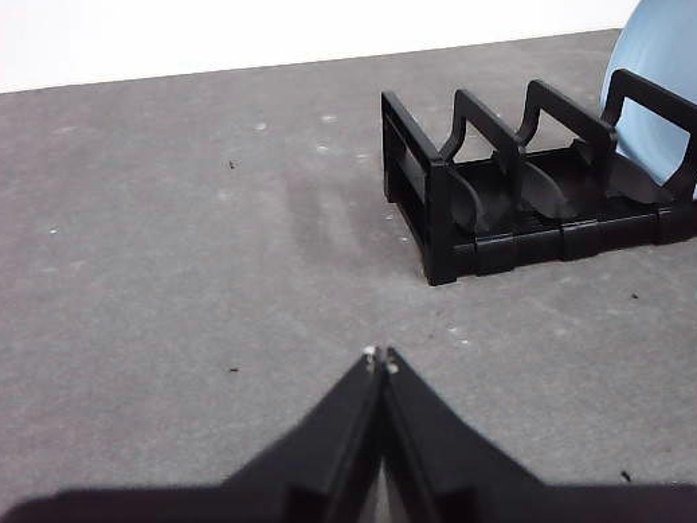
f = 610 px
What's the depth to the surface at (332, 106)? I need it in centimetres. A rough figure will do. 62
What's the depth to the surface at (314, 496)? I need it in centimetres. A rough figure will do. 7
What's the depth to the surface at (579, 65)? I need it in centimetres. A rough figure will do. 69
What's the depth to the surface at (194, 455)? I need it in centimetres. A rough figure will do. 27
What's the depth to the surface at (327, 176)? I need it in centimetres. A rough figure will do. 49
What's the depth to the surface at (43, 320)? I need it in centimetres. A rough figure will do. 35
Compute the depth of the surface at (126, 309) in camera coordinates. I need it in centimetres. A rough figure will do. 36
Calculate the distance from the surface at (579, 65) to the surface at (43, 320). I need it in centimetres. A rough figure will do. 61
